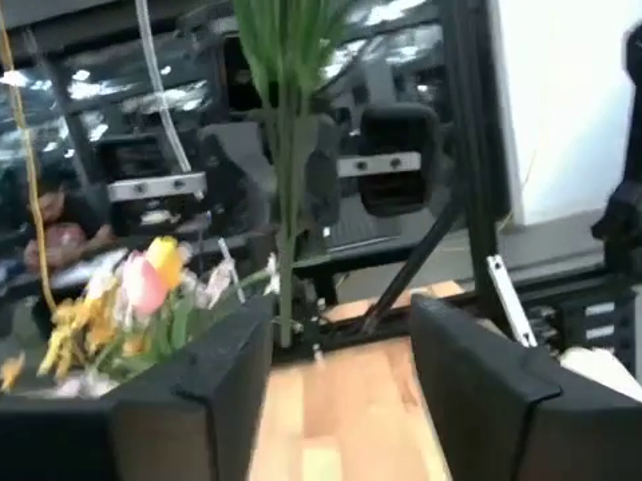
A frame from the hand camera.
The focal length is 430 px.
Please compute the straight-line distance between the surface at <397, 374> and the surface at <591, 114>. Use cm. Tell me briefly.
Straight-line distance, the surface at <397, 374> to the surface at <591, 114>: 300.8 cm.
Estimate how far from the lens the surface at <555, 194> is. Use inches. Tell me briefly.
The camera sees the surface at <555, 194> at a depth of 124.3 in.
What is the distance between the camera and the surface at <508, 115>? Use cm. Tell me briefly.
Looking through the camera, the surface at <508, 115> is about 313.4 cm away.
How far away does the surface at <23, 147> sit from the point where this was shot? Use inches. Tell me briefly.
Measured from the camera, the surface at <23, 147> is 115.7 in away.
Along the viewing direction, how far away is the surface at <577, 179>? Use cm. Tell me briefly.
Looking through the camera, the surface at <577, 179> is about 308.8 cm away.
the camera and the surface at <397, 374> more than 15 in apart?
yes
